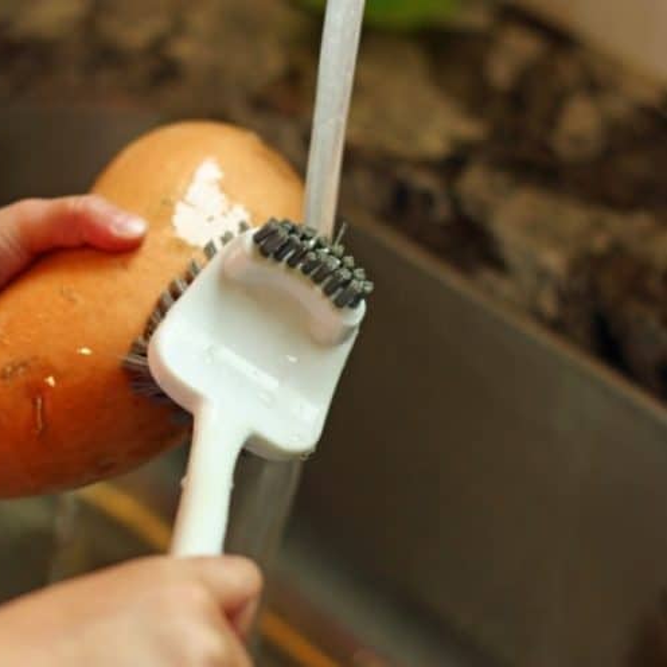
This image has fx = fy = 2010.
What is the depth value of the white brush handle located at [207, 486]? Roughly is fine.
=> Somewhere near 0.64 metres.
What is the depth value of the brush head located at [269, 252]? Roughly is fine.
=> Somewhere near 0.68 metres.
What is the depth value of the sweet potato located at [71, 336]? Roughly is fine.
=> Somewhere near 0.71 metres.
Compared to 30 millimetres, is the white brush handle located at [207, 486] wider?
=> no
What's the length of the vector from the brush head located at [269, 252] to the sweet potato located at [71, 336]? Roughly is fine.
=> My estimate is 0.08 metres.
